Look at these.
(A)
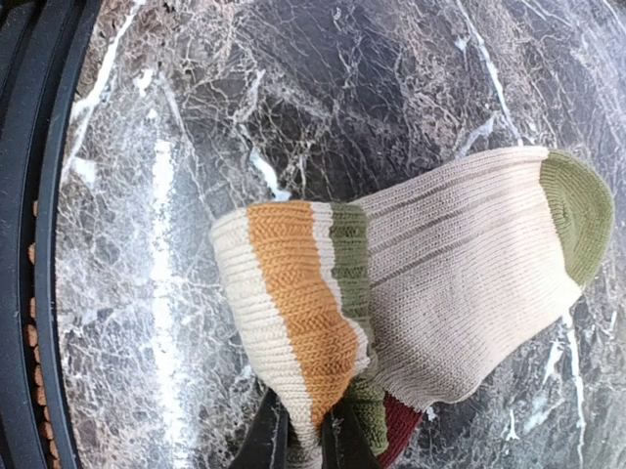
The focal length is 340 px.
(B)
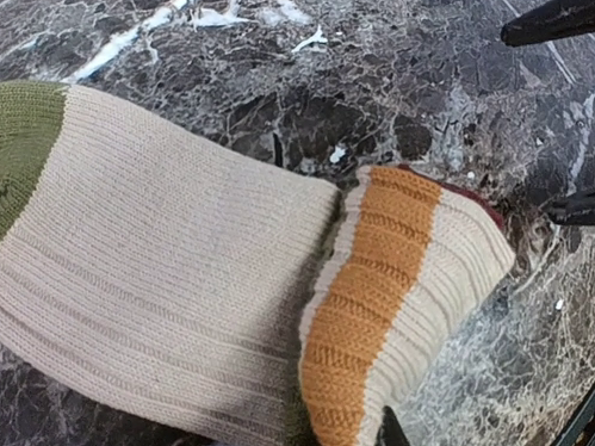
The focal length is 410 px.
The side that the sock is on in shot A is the right.
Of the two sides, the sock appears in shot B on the right.
